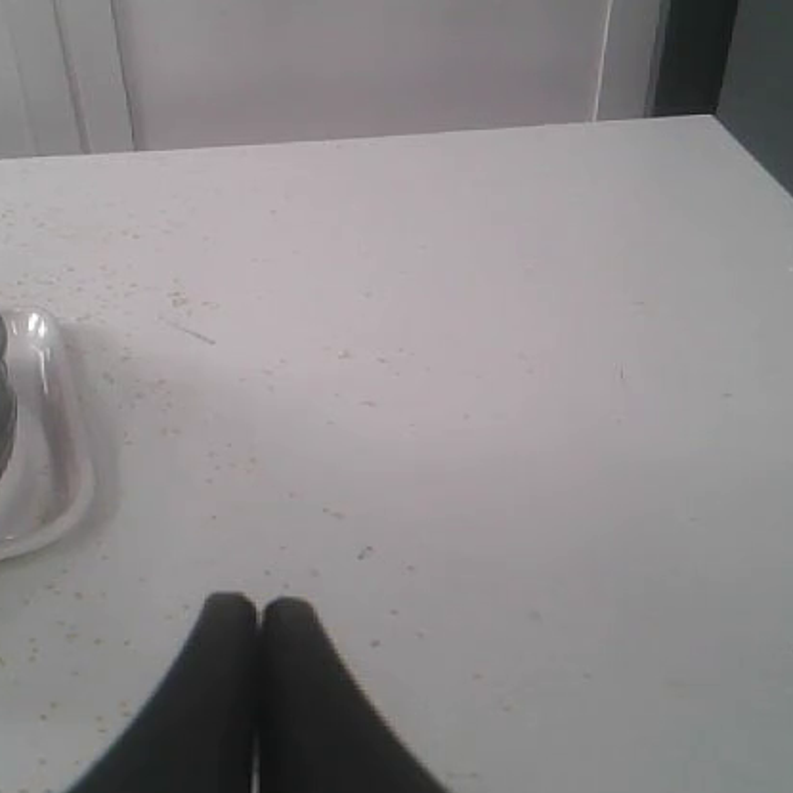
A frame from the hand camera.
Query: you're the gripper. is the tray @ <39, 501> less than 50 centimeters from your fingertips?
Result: yes
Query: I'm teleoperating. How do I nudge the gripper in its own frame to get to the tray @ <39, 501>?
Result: left by 8.8 centimeters, then down by 9.8 centimeters, then forward by 25.4 centimeters
